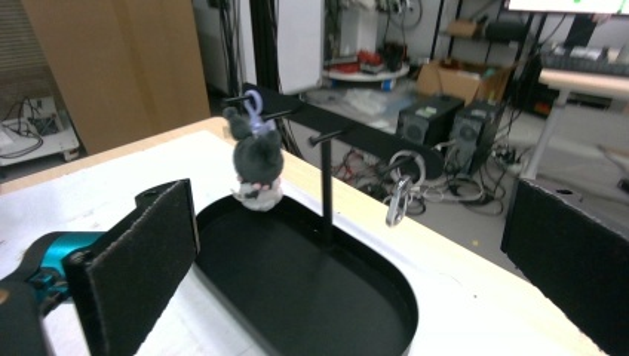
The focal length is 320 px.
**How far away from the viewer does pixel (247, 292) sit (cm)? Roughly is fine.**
Approx. 36 centimetres.

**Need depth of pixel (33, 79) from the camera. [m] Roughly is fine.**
Approx. 2.07 metres.

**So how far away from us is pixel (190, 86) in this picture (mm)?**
Approx. 2036 millimetres.

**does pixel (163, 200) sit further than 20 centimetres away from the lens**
No.

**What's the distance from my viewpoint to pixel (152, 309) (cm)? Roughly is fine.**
Approx. 7 centimetres.

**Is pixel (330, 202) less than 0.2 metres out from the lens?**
No.

